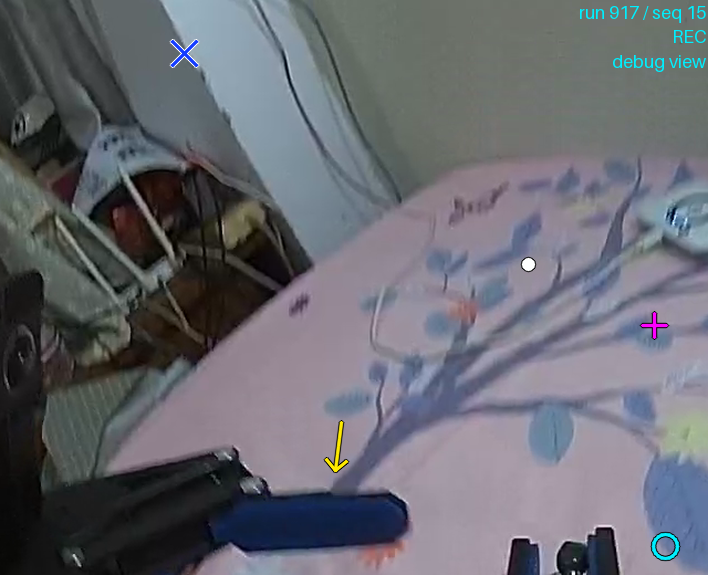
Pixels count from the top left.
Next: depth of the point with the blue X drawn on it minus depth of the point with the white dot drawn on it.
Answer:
about 0.300m
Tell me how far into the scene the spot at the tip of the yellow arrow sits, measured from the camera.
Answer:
about 0.435m
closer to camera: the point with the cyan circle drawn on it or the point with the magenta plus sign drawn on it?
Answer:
the point with the cyan circle drawn on it
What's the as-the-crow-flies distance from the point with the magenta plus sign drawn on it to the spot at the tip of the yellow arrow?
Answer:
about 0.224m
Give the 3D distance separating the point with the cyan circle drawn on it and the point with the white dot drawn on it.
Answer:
about 0.299m
